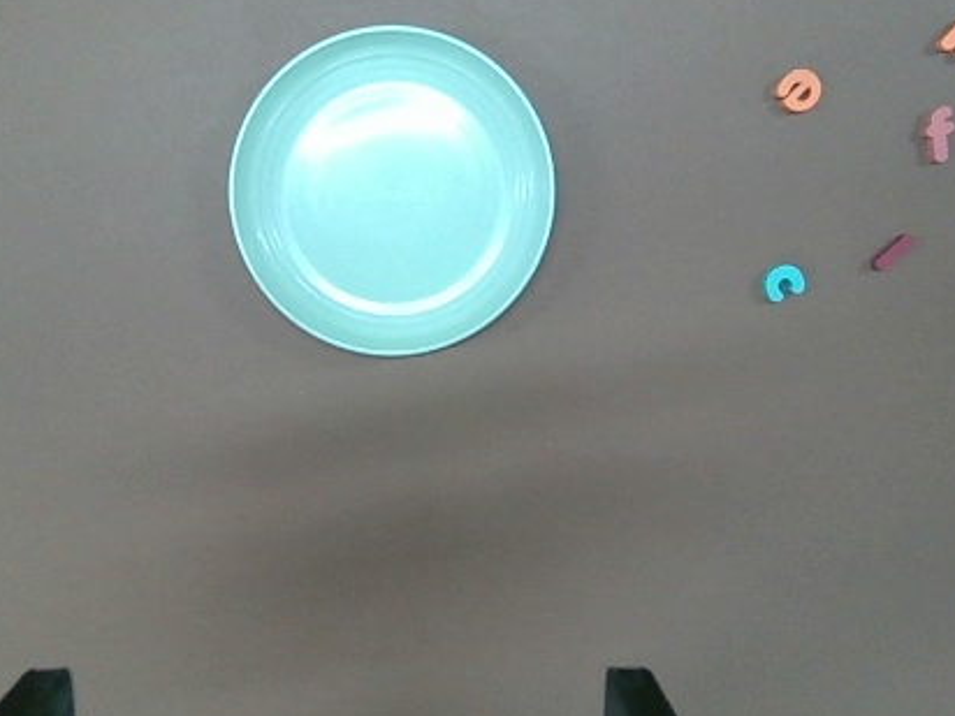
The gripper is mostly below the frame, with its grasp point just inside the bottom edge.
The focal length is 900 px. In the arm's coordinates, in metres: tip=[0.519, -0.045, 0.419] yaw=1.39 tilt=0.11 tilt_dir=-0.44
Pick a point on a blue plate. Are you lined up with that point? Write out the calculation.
Blue plate: at (395, 181)
Going straight down, the gripper lands at: (401, 319)
Gap right in the image ~ -0.002 m
Gap up in the image ~ 0.086 m
Image right, in the arm's axes = (cos(yaw), sin(yaw)) = (cos(1.39), sin(1.39)) = (0.180, 0.984)
Image up, in the arm's axes = (-sin(yaw), cos(yaw)) = (-0.984, 0.180)
Move = gap right * image right + gap up * image up = -0.002 * (0.180, 0.984) + 0.086 * (-0.984, 0.180) = (-0.085, 0.014) m
Target = tip + move = (0.519, -0.045) + (-0.085, 0.014) = (0.434, -0.031) m
Length of the move = sqrt((-0.085)**2 + 0.014**2) = 0.086 m
Lined up (within 0.02 m)? 0.086 >= 0.02, so no
